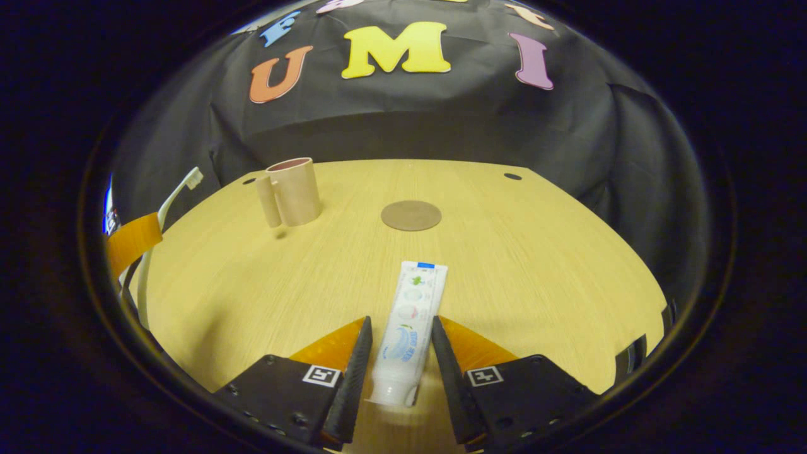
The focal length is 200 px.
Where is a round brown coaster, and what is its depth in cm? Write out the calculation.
Pixel: (407, 215)
Endpoints: (381, 215), (441, 215)
Size in pixels = 441 − 381 = 60 px
Physical size ≈ 9.6 cm
Distance from the camera = focal length × physical size ÷ size in pixels = 200 × 9.6 ÷ 60 = 32.0 cm
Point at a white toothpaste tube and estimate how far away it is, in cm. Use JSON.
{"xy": [421, 279], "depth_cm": 19.1}
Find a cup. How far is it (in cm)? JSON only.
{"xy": [287, 181], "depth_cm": 24.9}
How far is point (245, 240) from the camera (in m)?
0.257
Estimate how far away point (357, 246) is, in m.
0.254
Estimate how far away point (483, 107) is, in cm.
48.8
